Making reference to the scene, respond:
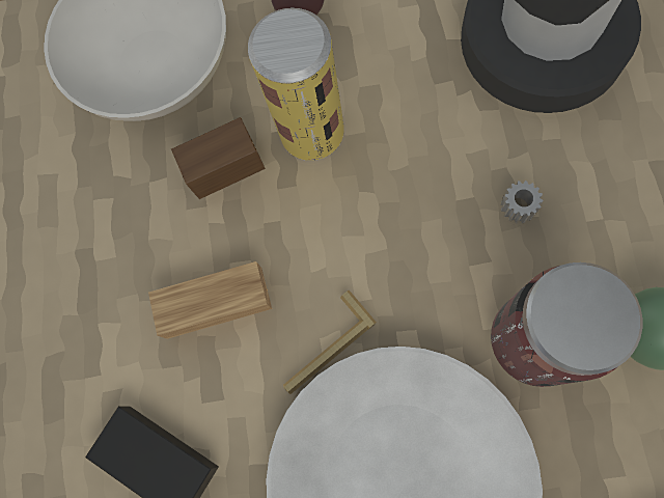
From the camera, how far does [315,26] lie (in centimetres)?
39.4

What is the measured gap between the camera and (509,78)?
0.482 meters

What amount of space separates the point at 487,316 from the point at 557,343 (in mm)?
122

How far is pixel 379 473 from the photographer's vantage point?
448mm

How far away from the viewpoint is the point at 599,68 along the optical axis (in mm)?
477

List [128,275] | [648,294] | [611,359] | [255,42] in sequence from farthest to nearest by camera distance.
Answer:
[128,275], [648,294], [255,42], [611,359]

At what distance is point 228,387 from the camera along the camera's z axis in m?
0.475

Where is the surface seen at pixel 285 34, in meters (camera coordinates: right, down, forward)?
(-0.029, -0.134, 0.394)

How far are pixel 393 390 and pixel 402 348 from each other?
3.4cm

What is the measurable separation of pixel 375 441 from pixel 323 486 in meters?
0.048

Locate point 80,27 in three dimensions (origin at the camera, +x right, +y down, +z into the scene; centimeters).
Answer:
(-21.5, -18.9, 53.8)

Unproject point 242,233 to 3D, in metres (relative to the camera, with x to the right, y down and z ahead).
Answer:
(-0.072, -0.012, 0.505)

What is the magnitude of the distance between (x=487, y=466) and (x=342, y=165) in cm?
25.2

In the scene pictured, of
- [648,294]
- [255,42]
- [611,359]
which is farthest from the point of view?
[648,294]

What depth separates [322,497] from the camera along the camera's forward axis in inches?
17.52

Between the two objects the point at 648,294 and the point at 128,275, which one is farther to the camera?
the point at 128,275

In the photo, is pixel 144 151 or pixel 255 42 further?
pixel 144 151

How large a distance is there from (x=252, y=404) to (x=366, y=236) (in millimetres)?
155

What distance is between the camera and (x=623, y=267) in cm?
47.4

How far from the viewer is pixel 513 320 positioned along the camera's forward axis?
382 millimetres

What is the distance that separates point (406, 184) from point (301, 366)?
16.6 centimetres

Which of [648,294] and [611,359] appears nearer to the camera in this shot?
[611,359]

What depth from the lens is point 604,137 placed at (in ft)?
1.641
